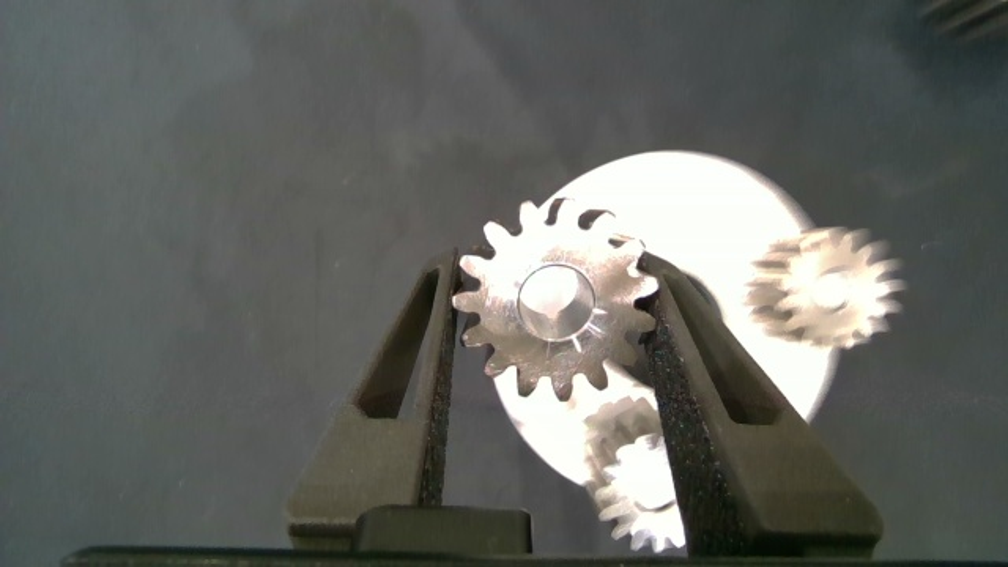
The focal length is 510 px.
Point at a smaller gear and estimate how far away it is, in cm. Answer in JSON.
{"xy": [555, 317], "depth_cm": 10.6}
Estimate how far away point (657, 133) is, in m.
0.211
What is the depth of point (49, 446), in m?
0.204
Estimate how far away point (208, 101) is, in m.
0.203
